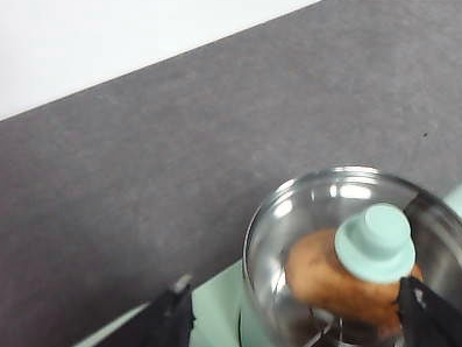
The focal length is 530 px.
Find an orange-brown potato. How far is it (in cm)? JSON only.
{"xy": [318, 280], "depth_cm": 33.6}
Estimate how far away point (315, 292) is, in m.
0.34
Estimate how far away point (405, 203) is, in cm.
37.7
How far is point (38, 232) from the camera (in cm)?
47.9
